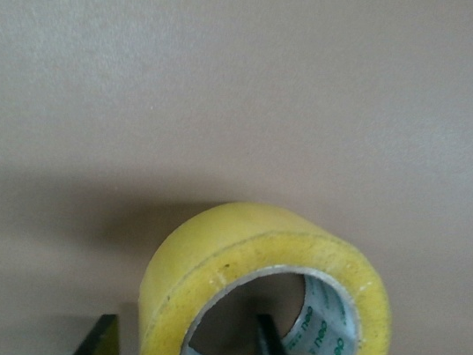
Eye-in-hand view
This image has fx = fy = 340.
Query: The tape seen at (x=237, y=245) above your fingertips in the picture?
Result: Yes.
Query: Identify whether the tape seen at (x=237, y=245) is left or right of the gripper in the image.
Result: Right, that's it.
